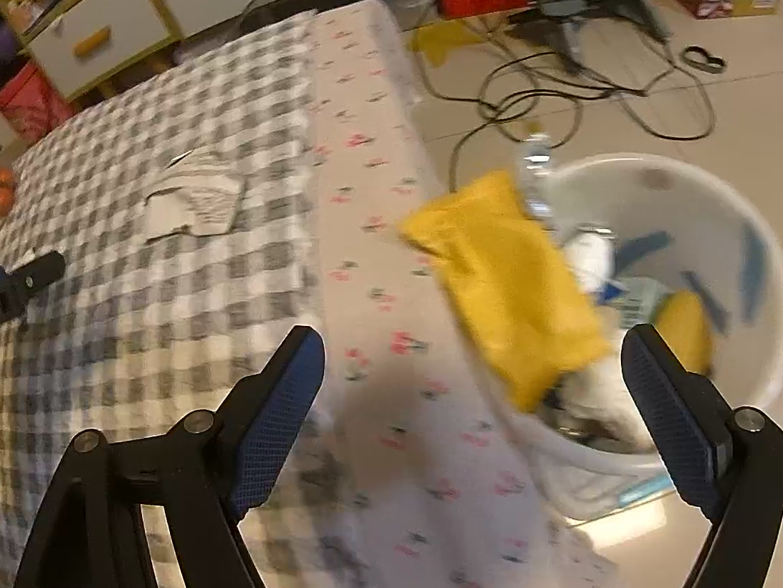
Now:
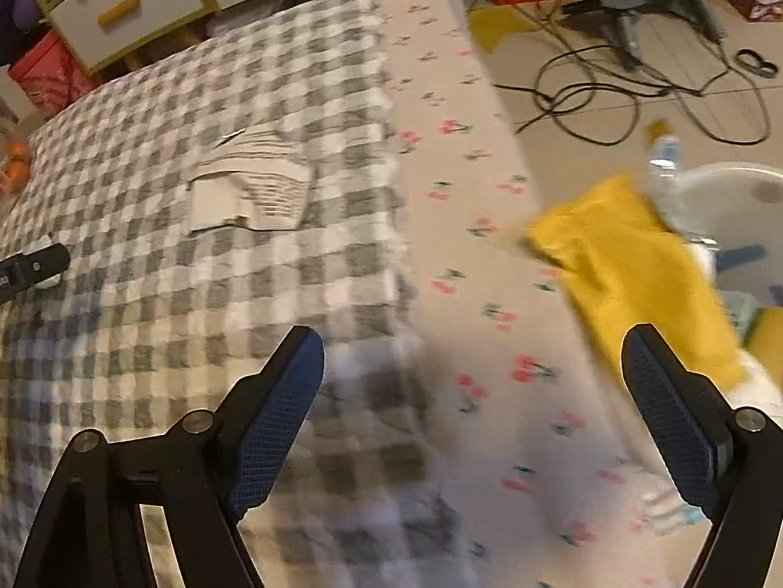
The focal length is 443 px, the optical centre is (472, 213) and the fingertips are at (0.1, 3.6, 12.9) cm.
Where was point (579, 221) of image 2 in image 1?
[455, 215]
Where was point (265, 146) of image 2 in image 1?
[206, 164]
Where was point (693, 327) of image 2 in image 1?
[549, 305]
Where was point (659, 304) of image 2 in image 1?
[521, 286]
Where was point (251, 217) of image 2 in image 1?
[193, 225]
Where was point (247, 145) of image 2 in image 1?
[192, 164]
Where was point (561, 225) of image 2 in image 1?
[438, 219]
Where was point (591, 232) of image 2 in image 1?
[465, 224]
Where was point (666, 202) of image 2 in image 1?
[534, 194]
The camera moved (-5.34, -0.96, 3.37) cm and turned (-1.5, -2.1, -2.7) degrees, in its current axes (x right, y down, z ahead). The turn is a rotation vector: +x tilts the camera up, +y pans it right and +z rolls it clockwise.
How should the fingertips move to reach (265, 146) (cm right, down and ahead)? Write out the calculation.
Same point in image 1: (206, 164)
Lens distortion: too large to triangulate
Estimated depth: about 25.0 cm
Right of the camera: about -12.8 cm
Down from the camera: about -4.2 cm
From the fingertips = (right, down, depth) - fingertips = (-12.8, -4.2, 25.0) - (0.1, 3.6, 12.9) = (-12.9, -7.8, 12.1) cm
If I closed now, would that point be between the fingertips? no
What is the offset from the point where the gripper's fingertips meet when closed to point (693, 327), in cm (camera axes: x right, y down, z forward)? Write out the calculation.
Same point in image 1: (549, 305)
Lens distortion: too large to triangulate
Estimated depth: about 17.0 cm
Right of the camera: about 9.5 cm
Down from the camera: about 4.9 cm
From the fingertips = (right, down, depth) - fingertips = (9.5, 4.9, 17.0) - (0.1, 3.6, 12.9) = (9.4, 1.3, 4.1) cm
If I closed now, would that point be between the fingertips? no
